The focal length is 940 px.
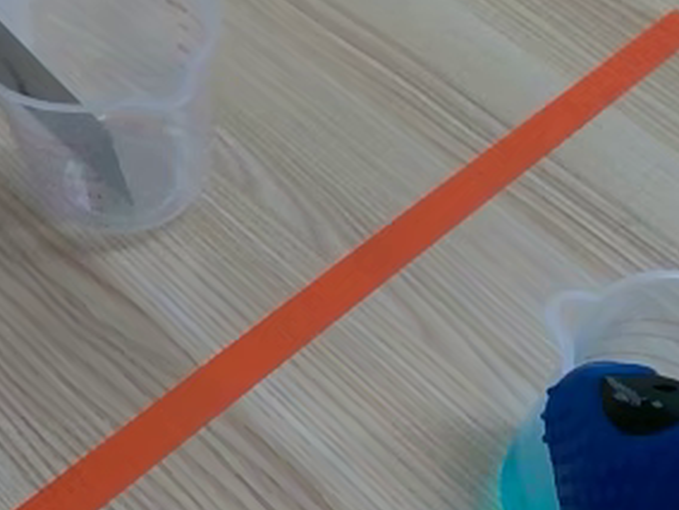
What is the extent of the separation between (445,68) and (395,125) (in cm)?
4.9

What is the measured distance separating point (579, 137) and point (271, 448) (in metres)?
0.221

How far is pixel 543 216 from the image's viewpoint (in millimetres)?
430

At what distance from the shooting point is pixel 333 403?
359 millimetres

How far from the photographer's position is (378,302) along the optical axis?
39.0 cm

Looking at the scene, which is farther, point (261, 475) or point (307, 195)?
point (307, 195)

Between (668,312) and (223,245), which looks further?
(223,245)

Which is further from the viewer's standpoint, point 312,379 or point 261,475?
point 312,379

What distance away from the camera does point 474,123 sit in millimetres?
460

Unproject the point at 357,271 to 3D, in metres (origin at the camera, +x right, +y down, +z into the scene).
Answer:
(0.007, 0.008, 0.399)

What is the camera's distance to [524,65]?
0.489 m

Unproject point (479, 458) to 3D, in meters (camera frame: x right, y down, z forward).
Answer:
(0.052, 0.077, 0.353)

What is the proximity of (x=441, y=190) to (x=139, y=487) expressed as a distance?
19.2 cm

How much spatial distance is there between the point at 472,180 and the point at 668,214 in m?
0.089

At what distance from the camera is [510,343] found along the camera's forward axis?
0.386 metres

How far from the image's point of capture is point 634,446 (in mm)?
97

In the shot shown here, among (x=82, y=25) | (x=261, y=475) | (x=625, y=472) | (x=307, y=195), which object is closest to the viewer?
(x=625, y=472)

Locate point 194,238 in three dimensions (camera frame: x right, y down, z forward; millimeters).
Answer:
(-62, -7, 399)

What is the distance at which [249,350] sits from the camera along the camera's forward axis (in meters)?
0.368

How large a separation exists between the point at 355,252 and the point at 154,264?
0.279 ft

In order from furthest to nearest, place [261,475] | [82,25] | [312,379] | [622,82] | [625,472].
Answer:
[622,82]
[82,25]
[312,379]
[261,475]
[625,472]

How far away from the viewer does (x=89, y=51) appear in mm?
407

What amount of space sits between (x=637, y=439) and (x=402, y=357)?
280 mm
